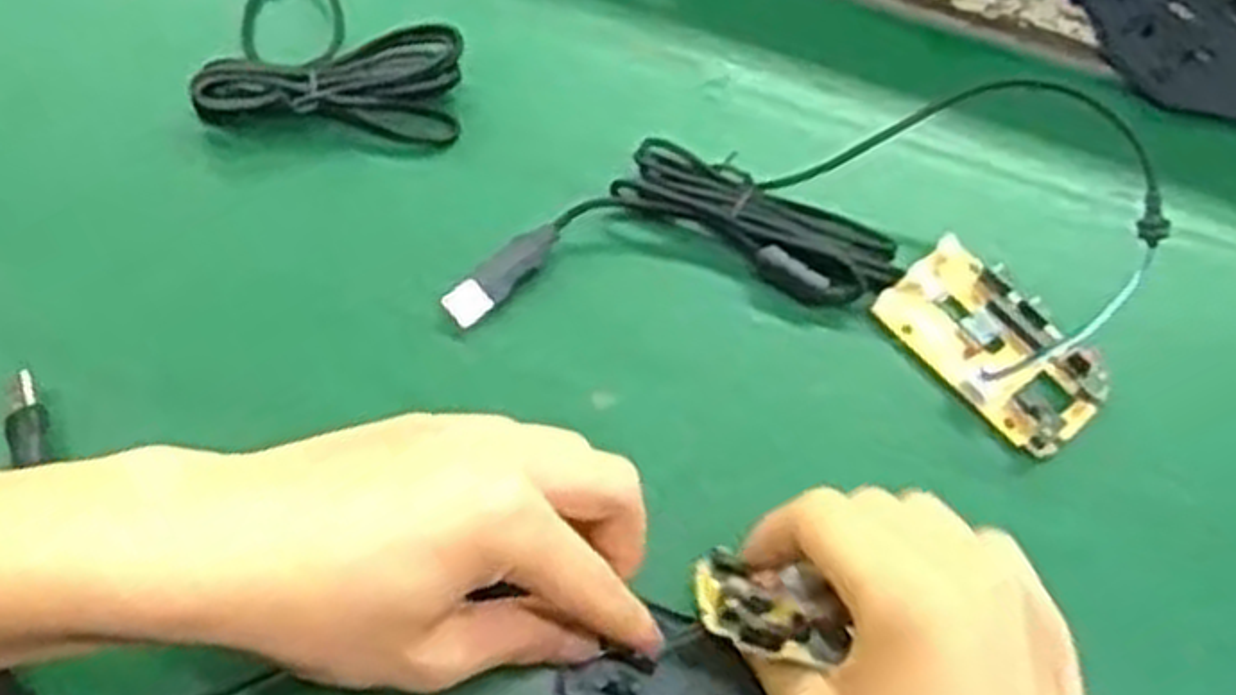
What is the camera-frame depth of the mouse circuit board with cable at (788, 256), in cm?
48.5
